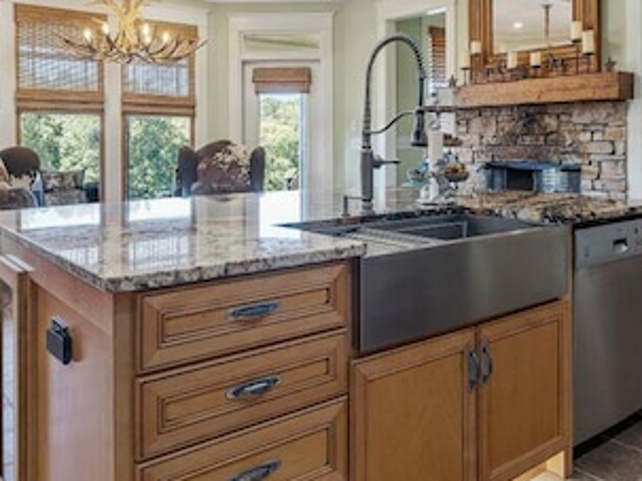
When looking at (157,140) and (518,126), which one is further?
(157,140)

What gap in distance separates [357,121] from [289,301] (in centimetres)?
540

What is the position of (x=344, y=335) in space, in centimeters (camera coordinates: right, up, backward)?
(6, -22, -160)

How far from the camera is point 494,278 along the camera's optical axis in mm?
1900

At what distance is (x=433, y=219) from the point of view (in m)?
2.46

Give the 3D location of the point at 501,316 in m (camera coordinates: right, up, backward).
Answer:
(0.54, -0.22, -1.97)

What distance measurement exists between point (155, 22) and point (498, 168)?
369 centimetres

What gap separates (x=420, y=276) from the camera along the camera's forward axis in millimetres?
1713

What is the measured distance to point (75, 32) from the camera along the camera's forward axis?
5894mm

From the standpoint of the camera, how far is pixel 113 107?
6217mm

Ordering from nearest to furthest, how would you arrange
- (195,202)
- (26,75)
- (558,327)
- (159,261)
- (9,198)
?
(159,261)
(558,327)
(195,202)
(9,198)
(26,75)

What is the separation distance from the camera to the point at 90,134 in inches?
243

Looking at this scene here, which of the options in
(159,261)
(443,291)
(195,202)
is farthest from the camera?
(195,202)

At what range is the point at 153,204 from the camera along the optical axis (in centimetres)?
258

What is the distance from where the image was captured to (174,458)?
4.52ft

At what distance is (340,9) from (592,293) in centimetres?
510

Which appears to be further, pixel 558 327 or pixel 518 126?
pixel 518 126

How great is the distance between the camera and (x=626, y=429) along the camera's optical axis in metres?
2.66

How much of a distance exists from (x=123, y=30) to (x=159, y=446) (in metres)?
3.95

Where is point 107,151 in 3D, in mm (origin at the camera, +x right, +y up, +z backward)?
(-2033, 877, -6240)

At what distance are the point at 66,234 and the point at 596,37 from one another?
153 inches

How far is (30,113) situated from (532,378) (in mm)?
5205

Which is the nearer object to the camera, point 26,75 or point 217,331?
point 217,331
